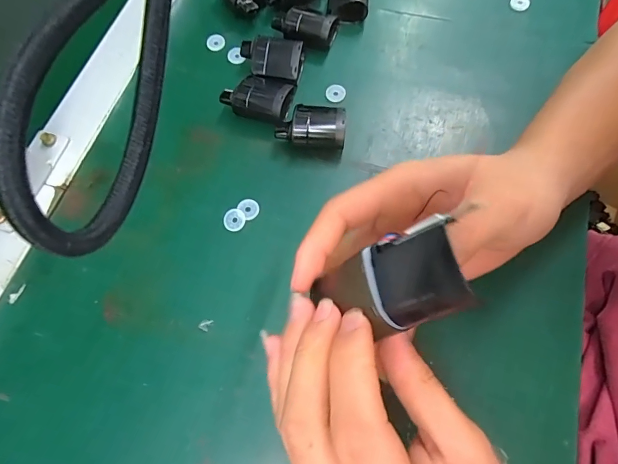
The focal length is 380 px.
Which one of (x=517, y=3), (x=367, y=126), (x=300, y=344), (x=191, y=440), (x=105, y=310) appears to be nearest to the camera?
(x=300, y=344)

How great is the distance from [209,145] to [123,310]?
14.4 cm

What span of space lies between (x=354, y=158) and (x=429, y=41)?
0.144 m

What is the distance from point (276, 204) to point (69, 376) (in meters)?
0.183

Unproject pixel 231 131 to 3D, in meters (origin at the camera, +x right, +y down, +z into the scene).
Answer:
(-0.065, -0.085, 0.320)

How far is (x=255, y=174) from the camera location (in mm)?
303

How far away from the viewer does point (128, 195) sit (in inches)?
3.48

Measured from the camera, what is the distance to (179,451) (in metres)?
0.236

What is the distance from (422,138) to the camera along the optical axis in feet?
1.026

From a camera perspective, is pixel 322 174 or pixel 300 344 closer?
pixel 300 344

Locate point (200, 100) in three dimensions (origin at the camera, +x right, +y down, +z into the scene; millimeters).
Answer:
(-98, -119, 344)

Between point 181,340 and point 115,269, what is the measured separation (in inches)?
2.84

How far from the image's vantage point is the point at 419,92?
0.328 metres

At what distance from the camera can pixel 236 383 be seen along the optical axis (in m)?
0.250

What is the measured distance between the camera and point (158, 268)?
27.7 cm

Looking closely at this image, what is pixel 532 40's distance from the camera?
0.345 meters

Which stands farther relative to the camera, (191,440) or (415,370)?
(191,440)

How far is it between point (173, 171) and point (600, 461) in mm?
386

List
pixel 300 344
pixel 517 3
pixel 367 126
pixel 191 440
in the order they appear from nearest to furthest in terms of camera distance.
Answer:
pixel 300 344, pixel 191 440, pixel 367 126, pixel 517 3

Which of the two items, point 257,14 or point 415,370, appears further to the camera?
point 257,14

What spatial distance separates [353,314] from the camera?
0.154m

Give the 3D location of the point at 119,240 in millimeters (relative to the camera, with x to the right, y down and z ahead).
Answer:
(-140, 6, 281)
